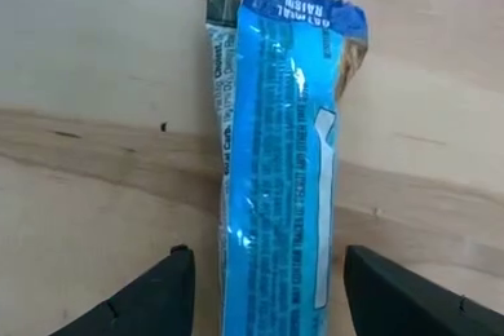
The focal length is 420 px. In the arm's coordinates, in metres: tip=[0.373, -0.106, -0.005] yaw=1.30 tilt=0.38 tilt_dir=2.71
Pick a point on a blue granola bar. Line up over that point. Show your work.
Blue granola bar: at (279, 188)
Where the gripper would land: (280, 269)
Offset right in the image ≈ -0.003 m
Offset up in the image ≈ 0.021 m
Image right, in the arm's axes = (cos(yaw), sin(yaw)) = (cos(1.30), sin(1.30)) = (0.267, 0.964)
Image up, in the arm's axes = (-sin(yaw), cos(yaw)) = (-0.964, 0.267)
Move = offset right × image right + offset up × image up = -0.003 × (0.267, 0.964) + 0.021 × (-0.964, 0.267) = (-0.021, 0.003) m
Target = tip + move = (0.373, -0.106) + (-0.021, 0.003) = (0.352, -0.103) m
Length of the move = √((-0.021)² + 0.003²) = 0.021 m
Lined up before moving (within 0.02 m)? 0.021 ≥ 0.02, so no
